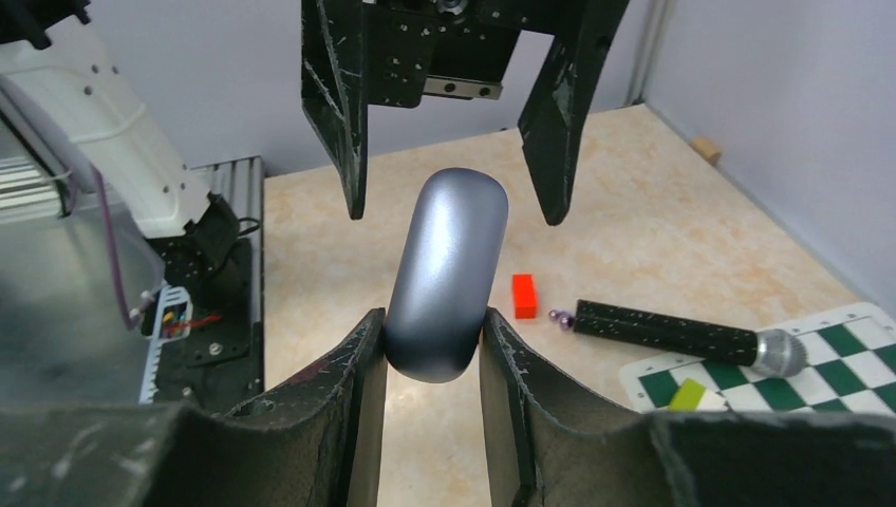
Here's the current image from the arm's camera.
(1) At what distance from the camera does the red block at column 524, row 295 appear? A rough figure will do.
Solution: Approximately 54 cm.
